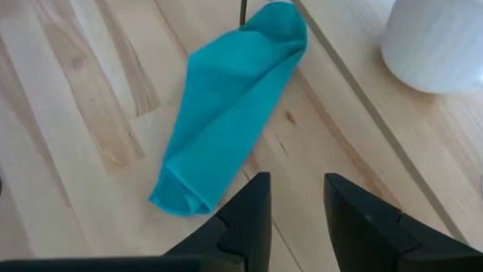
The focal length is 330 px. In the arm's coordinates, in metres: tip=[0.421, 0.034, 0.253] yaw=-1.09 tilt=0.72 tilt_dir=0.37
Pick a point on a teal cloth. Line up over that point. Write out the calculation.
Teal cloth: pixel (227, 111)
Where the gripper would land: (262, 233)
Offset right in the image ≈ -0.044 m
Offset up in the image ≈ 0.134 m
Image right, in the arm's axes = (cos(yaw), sin(yaw)) = (cos(-1.09), sin(-1.09)) = (0.462, -0.887)
Image up, in the arm's axes = (-sin(yaw), cos(yaw)) = (0.887, 0.462)
Move = offset right · image right + offset up · image up = -0.044 · (0.462, -0.887) + 0.134 · (0.887, 0.462) = (0.099, 0.101) m
Target = tip + move = (0.421, 0.034) + (0.099, 0.101) = (0.520, 0.135) m
Length of the move = √(0.099² + 0.101²) = 0.141 m
Lined up before the move (within 0.02 m)? 0.141 ≥ 0.02, so no
